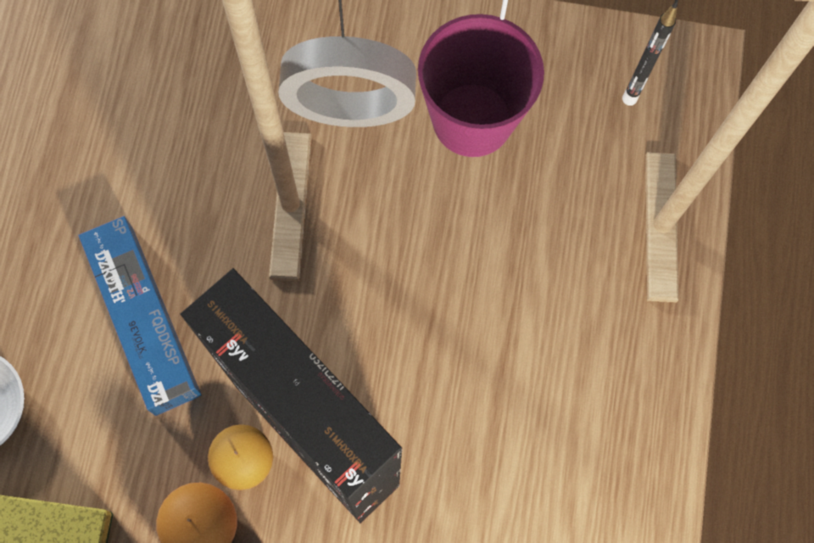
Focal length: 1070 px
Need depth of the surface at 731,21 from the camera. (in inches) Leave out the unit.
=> 87.9
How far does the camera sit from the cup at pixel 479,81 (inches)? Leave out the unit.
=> 31.3
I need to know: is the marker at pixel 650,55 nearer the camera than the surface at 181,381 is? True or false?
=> true
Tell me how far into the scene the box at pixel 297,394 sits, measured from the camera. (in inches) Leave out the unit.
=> 30.2
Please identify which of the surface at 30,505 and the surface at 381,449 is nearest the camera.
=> surface at 381,449
